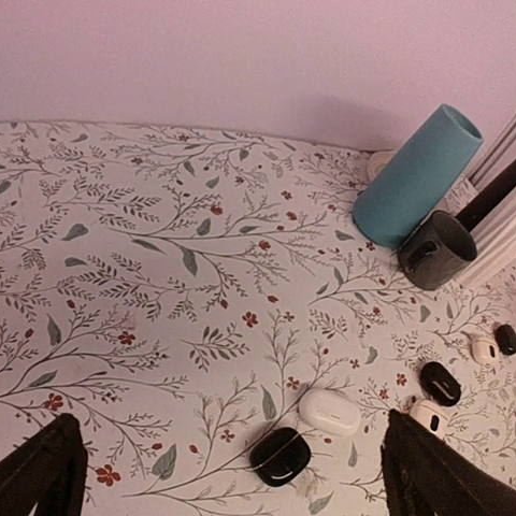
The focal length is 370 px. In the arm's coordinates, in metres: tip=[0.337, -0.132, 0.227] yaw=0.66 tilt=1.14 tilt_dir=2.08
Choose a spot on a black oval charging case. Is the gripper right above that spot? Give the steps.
Black oval charging case: pixel (281, 456)
Spot straight below the gripper: (151, 476)
Offset right in the picture ≈ 0.105 m
Offset up in the picture ≈ 0.021 m
Picture right, in the arm's axes = (cos(yaw), sin(yaw)) = (cos(0.66), sin(0.66)) = (0.790, 0.613)
Picture up, in the arm's axes = (-sin(yaw), cos(yaw)) = (-0.613, 0.790)
Move = offset right · picture right + offset up · picture up = 0.105 · (0.790, 0.613) + 0.021 · (-0.613, 0.790) = (0.070, 0.081) m
Goal = tip + move = (0.337, -0.132) + (0.070, 0.081) = (0.407, -0.051) m
Length of the move = √(0.070² + 0.081²) = 0.107 m
Lined up (within 0.02 m)? 0.107 ≥ 0.02, so no
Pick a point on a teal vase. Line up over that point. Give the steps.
Teal vase: pixel (410, 187)
Spot straight below the gripper: (151, 476)
Offset right in the picture ≈ 0.271 m
Offset up in the picture ≈ 0.318 m
Picture right, in the arm's axes = (cos(yaw), sin(yaw)) = (cos(0.66), sin(0.66)) = (0.790, 0.613)
Picture up, in the arm's axes = (-sin(yaw), cos(yaw)) = (-0.613, 0.790)
Move = offset right · picture right + offset up · picture up = 0.271 · (0.790, 0.613) + 0.318 · (-0.613, 0.790) = (0.019, 0.417) m
Goal = tip + move = (0.337, -0.132) + (0.019, 0.417) = (0.356, 0.285) m
Length of the move = √(0.019² + 0.417²) = 0.417 m
Lined up before the move (within 0.02 m)? 0.417 ≥ 0.02, so no
